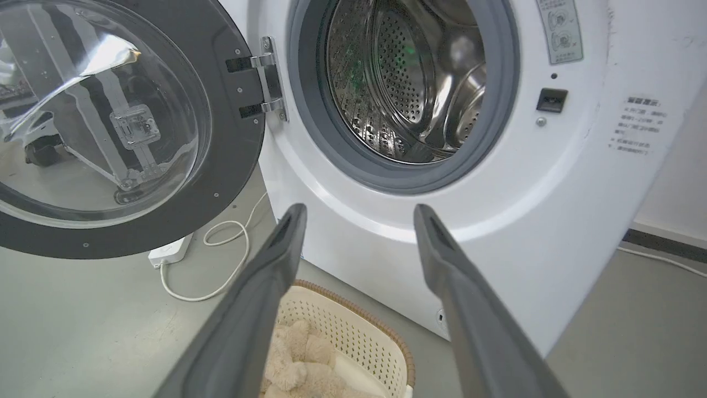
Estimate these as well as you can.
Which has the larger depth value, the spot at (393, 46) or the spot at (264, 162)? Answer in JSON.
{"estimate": "spot at (393, 46)"}
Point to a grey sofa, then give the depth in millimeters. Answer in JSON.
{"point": null, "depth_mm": null}
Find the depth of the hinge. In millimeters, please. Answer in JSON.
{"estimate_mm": 461}
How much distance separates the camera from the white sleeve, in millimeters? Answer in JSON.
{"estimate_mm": null}
